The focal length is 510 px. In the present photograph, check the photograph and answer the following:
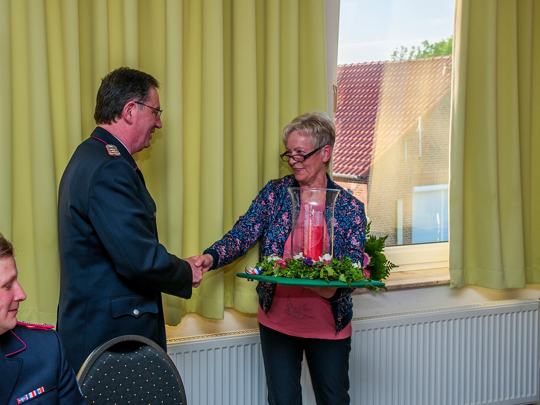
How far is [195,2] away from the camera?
221 cm

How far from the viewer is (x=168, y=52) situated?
6.95 feet

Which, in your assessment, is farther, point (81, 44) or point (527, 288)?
point (527, 288)

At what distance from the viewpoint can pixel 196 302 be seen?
2307 millimetres

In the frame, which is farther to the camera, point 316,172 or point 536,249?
point 536,249

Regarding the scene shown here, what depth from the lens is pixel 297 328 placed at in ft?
6.72

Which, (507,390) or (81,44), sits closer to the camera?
(81,44)

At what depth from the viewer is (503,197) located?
9.26 feet

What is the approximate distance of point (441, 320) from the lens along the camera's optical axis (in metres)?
2.76

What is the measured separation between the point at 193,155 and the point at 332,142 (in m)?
0.61

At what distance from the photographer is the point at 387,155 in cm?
299

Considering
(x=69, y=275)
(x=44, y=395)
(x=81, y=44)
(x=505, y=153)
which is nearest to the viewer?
(x=44, y=395)

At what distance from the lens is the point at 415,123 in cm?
302

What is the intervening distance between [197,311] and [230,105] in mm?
943

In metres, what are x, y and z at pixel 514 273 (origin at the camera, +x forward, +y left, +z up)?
(2.83, -1.34, -0.39)

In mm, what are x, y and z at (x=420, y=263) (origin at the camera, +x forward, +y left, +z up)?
(3058, -891, -359)

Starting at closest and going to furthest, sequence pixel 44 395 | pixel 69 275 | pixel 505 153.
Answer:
pixel 44 395 → pixel 69 275 → pixel 505 153

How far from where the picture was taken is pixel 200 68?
2.24 metres

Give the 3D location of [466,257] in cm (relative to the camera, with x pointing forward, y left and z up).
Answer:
(285, -108, -30)

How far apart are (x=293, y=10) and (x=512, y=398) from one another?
7.93 ft

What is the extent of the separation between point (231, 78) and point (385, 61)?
1061mm

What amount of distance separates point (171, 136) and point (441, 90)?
1.73 m

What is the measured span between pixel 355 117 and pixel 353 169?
30 centimetres
